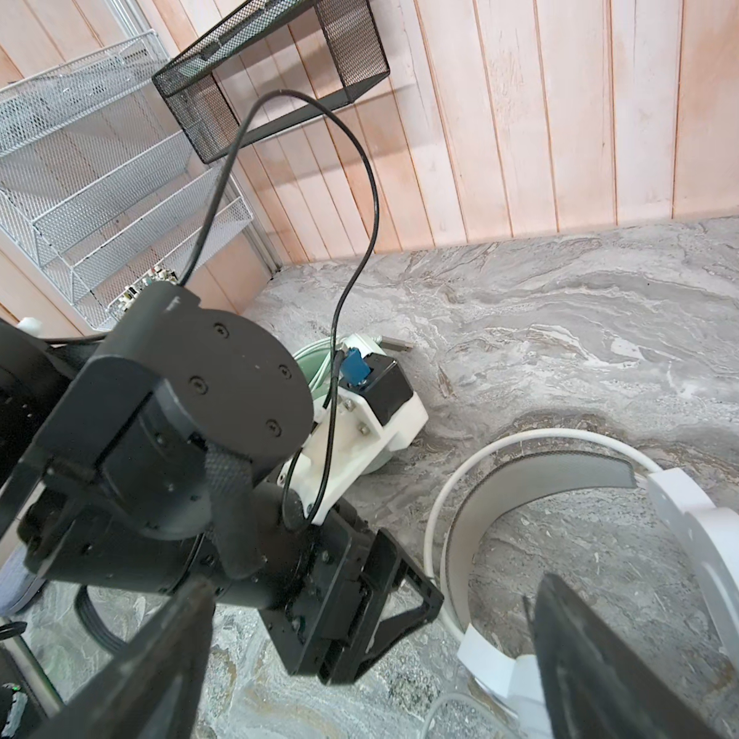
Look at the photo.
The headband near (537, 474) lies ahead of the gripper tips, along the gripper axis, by 21.6 centimetres.
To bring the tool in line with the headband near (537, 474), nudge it right.
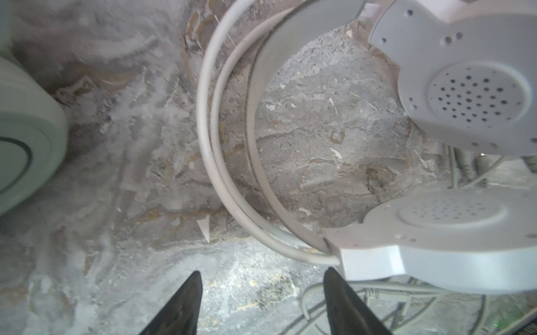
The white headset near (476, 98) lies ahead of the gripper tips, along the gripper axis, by 6.7 centimetres.
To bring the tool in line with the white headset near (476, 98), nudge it right.
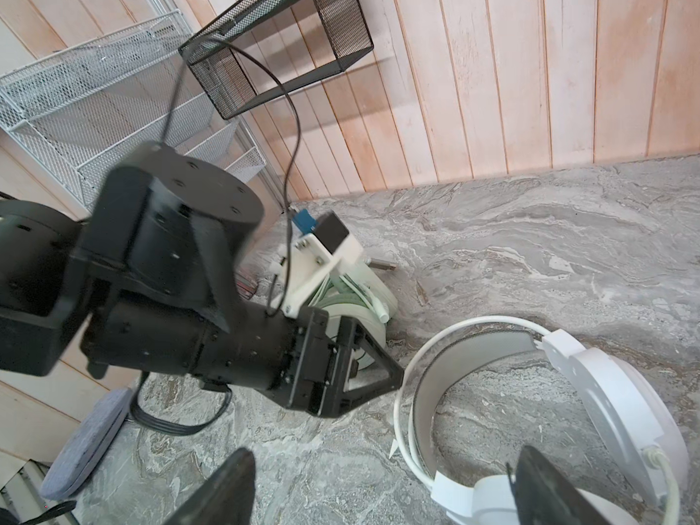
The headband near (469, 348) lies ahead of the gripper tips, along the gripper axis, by 22.5 centimetres.
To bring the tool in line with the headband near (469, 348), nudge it right.
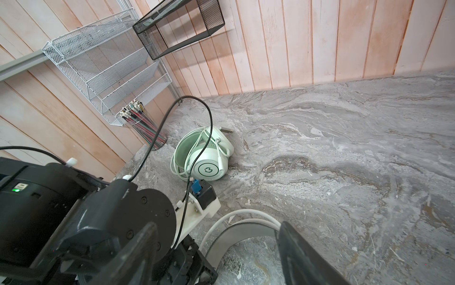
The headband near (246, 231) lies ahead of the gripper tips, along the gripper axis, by 13.2 centimetres.
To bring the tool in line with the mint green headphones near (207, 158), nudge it left.
